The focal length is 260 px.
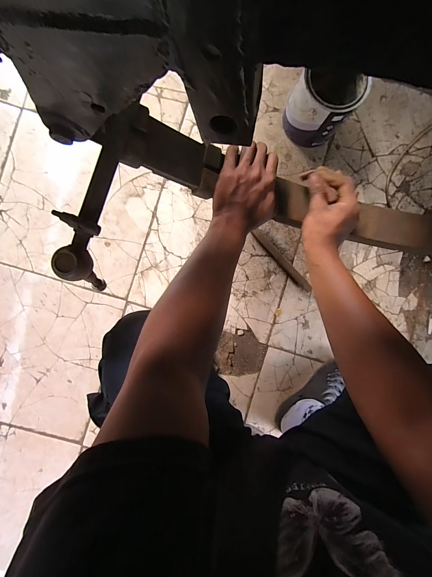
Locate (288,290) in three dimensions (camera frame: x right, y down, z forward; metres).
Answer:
(0.202, 0.005, 0.708)

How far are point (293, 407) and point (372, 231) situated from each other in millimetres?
453

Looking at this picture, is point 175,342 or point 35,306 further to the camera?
point 35,306

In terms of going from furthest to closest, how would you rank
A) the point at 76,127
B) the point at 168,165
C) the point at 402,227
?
the point at 402,227 → the point at 168,165 → the point at 76,127

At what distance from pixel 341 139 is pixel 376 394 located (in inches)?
26.83

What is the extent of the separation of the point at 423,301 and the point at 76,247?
0.876 meters

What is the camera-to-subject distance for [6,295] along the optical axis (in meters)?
0.661

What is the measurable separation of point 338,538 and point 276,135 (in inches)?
31.04

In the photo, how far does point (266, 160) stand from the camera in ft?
1.265

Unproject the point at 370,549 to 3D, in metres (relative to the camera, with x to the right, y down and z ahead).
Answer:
(0.119, 0.201, 0.197)

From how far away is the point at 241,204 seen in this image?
383 millimetres

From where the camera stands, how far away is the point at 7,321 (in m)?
0.660

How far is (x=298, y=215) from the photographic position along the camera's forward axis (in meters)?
0.443

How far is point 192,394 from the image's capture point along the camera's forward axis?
0.211 meters

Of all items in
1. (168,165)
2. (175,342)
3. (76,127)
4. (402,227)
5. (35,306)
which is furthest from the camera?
(35,306)

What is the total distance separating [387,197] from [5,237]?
3.386ft

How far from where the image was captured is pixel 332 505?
0.233 meters

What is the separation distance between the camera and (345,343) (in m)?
0.338

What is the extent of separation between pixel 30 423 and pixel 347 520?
76.2 cm

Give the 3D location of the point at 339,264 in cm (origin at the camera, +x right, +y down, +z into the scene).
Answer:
(18.2, -3.6, 37.8)

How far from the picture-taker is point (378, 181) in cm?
70.9

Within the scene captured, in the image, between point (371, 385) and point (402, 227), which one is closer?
point (371, 385)

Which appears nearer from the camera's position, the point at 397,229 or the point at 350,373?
the point at 350,373
